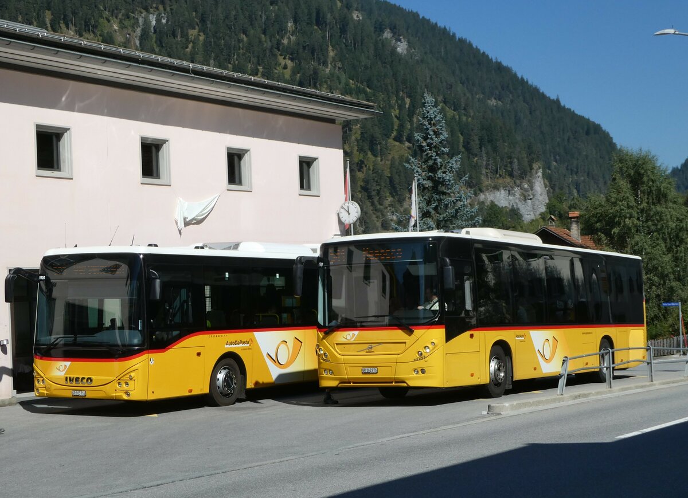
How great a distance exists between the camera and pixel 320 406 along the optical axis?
17453mm

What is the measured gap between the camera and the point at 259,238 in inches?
1049

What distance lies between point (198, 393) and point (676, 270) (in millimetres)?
55964

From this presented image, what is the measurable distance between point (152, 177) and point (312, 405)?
8915 mm

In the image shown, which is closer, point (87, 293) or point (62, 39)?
point (87, 293)

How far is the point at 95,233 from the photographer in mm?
22016

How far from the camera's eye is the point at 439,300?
15992 millimetres

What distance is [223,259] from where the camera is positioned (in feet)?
58.2

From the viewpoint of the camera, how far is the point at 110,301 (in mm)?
15789

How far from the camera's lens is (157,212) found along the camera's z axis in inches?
932

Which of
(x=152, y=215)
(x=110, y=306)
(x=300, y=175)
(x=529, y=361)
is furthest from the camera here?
(x=300, y=175)

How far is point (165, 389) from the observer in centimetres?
1605

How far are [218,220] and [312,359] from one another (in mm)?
6573

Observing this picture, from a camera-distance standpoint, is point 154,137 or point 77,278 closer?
point 77,278

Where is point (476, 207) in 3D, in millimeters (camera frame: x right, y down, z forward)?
(7021, -2214, 49312)

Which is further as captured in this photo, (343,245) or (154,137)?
(154,137)

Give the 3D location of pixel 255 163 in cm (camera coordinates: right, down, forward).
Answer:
(-252, -246, 2669)

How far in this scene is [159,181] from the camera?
23.8 metres

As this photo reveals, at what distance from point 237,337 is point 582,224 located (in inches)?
2301

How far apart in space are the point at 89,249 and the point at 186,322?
83.2 inches

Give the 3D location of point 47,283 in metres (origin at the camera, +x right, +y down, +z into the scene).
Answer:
(-5.24, 0.61, 16.47)

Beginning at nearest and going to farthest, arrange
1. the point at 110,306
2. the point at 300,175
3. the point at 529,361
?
the point at 110,306 → the point at 529,361 → the point at 300,175

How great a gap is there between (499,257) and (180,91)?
414 inches
